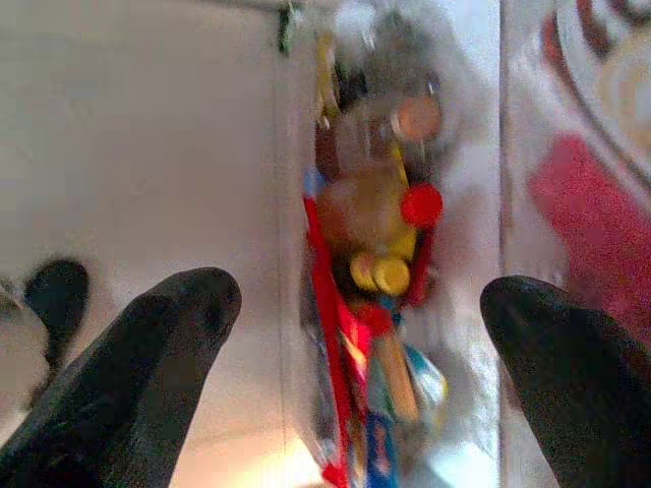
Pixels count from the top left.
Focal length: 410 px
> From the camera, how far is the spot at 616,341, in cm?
approx. 6.8 cm
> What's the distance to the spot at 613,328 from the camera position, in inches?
approx. 2.8 in
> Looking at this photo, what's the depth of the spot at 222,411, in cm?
approx. 64.0 cm
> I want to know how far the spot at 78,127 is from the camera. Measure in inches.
approx. 21.3 in
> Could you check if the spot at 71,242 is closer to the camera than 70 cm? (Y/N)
Y
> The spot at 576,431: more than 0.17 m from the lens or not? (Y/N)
N
